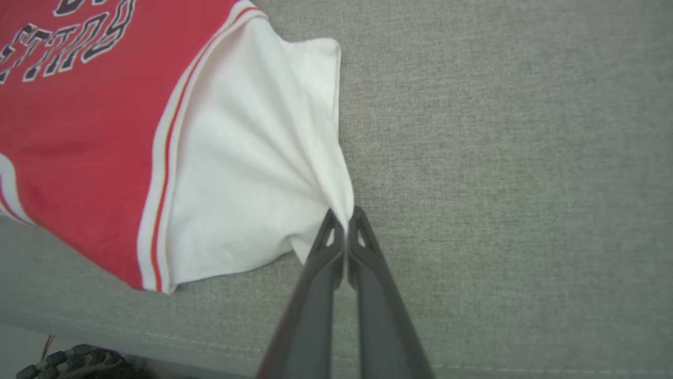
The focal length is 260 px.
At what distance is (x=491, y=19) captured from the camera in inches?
4.88

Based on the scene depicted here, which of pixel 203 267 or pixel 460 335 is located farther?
pixel 203 267

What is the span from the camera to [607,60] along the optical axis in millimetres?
109

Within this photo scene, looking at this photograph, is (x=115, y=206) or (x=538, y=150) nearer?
(x=538, y=150)

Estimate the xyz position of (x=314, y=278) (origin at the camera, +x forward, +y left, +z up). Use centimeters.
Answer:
(7.0, 0.6, -2.4)

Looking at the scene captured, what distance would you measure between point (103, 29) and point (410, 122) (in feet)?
0.688

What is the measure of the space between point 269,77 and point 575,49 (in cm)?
14.1

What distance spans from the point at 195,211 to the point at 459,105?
13.5cm

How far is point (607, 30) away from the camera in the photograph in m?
0.112

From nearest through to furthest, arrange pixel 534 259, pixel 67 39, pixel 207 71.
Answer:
pixel 534 259 → pixel 207 71 → pixel 67 39

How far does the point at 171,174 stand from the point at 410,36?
0.139 metres

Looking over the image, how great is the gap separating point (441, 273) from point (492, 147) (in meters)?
0.059

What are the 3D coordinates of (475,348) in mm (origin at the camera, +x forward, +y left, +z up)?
(104, -57, -66)

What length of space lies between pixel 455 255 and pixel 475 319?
27 mm

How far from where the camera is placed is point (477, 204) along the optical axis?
0.108 meters

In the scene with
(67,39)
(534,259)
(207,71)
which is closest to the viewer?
(534,259)

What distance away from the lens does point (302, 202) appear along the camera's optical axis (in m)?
0.113

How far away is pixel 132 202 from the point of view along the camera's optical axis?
132 mm

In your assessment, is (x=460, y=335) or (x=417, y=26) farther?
(x=417, y=26)

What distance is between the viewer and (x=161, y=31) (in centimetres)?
14.6

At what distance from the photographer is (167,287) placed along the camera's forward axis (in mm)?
130

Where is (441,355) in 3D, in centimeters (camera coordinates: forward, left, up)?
(10.6, -4.4, -7.0)

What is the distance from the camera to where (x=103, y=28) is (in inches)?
6.48
